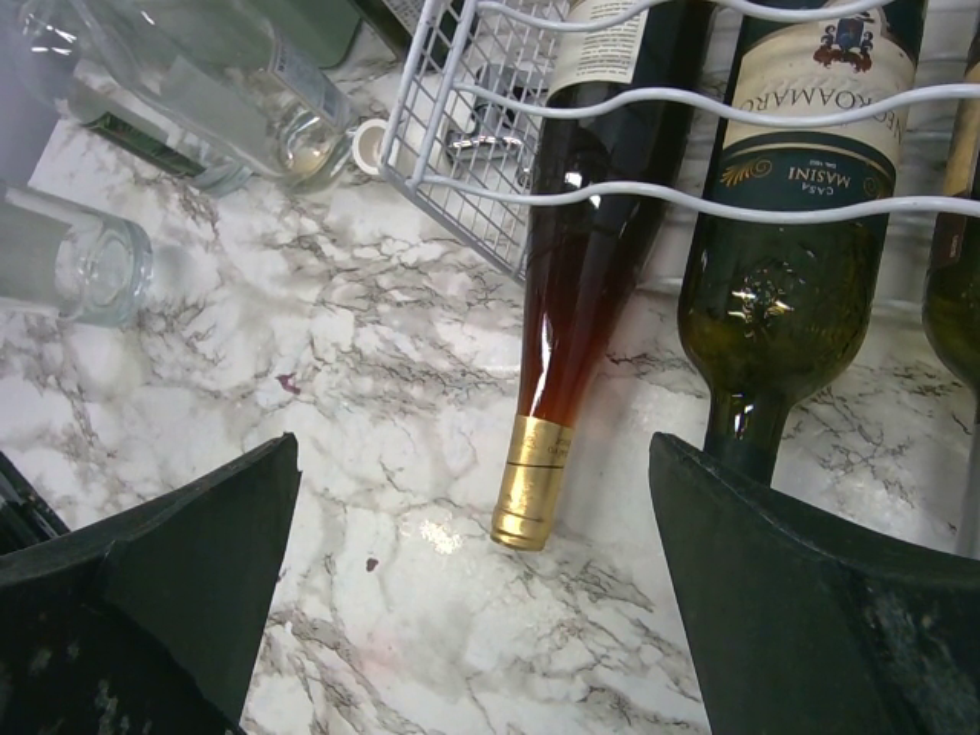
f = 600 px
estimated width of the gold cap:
0.028 metres
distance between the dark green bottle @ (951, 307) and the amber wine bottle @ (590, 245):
0.142 metres
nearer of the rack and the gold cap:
The gold cap
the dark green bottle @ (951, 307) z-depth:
0.218 metres
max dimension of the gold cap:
0.061 metres
